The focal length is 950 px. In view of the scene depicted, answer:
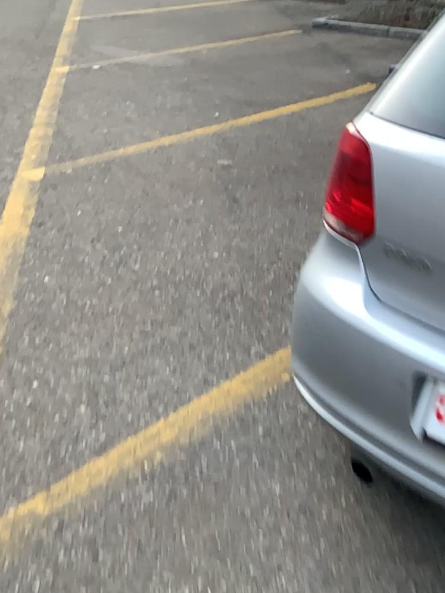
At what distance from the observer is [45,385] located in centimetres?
300

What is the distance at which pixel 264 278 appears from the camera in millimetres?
3789

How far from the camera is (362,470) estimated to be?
261cm

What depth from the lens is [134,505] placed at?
2.46 metres

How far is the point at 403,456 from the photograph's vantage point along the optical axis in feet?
7.07

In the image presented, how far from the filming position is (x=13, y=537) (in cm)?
232

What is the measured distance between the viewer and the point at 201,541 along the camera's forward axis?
7.69 ft

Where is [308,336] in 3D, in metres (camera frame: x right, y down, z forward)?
(0.20, 0.09, 2.18)

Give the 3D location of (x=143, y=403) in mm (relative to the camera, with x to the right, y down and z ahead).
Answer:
(-239, 322, 2912)

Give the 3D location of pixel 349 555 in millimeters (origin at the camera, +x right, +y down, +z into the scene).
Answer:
(301, 613, 2303)

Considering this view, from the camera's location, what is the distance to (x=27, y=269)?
3.82 m

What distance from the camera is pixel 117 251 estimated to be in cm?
403
